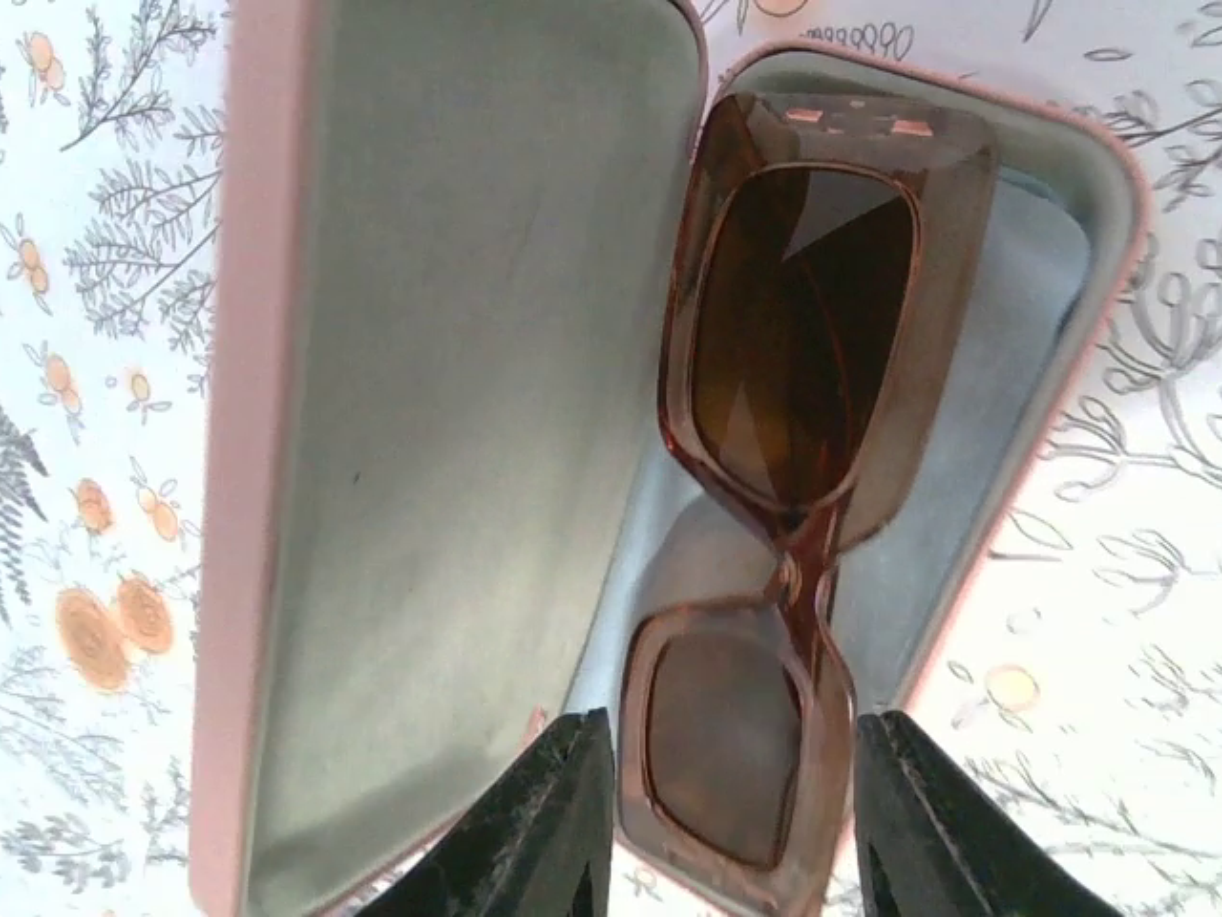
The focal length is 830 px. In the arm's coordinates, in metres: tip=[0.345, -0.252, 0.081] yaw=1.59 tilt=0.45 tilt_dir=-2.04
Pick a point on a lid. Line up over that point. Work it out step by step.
Lid: pixel (457, 161)
Spot straight below the gripper: (838, 612)
Offset right in the picture ≈ -0.043 m
Offset up in the picture ≈ 0.069 m
Picture right, in the arm's axes = (cos(yaw), sin(yaw)) = (cos(1.59), sin(1.59)) = (-0.019, 1.000)
Picture up, in the arm's axes = (-sin(yaw), cos(yaw)) = (-1.000, -0.019)
Move = offset right * picture right + offset up * picture up = -0.043 * (-0.019, 1.000) + 0.069 * (-1.000, -0.019) = (-0.068, -0.044) m
Goal = tip + move = (0.345, -0.252) + (-0.068, -0.044) = (0.277, -0.296) m
Distance to move = sqrt((-0.068)^2 + (-0.044)^2) = 0.081 m
Lined up before moving (within 0.02 m)? 0.081 >= 0.02, so no
